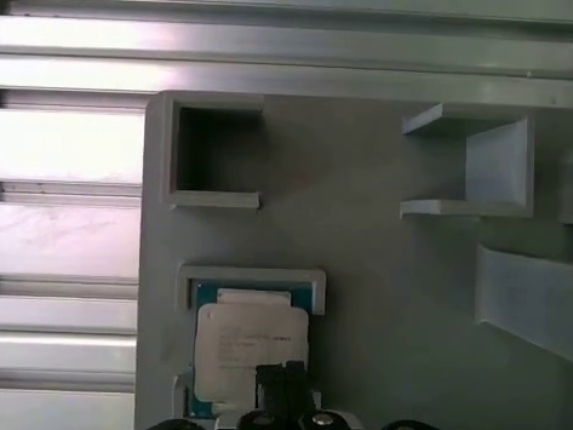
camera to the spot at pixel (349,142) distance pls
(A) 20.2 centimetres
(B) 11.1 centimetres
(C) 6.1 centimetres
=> A
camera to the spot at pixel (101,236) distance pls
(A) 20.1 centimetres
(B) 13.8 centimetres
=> A
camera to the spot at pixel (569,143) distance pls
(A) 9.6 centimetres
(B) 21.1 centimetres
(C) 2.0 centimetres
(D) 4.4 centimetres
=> B
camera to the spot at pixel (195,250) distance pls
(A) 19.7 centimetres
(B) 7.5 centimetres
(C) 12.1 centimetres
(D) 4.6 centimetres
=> A
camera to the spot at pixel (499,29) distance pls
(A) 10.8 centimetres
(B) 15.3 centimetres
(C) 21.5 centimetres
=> C
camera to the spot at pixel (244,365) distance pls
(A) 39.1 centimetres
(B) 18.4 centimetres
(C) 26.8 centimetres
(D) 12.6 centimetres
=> B
